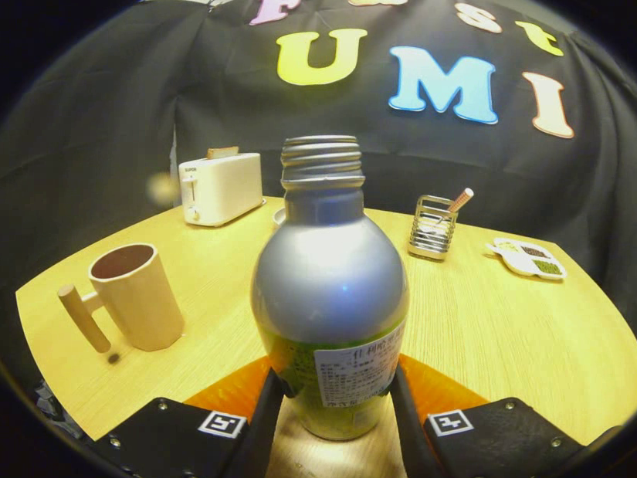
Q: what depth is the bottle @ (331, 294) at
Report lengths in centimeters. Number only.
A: 7.2
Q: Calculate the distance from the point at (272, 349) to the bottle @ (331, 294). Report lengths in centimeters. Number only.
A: 3.9
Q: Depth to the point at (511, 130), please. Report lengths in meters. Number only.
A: 0.497
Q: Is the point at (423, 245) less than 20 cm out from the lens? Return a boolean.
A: False
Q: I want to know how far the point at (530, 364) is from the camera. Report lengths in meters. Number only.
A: 0.157
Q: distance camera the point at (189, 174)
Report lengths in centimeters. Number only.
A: 48.6
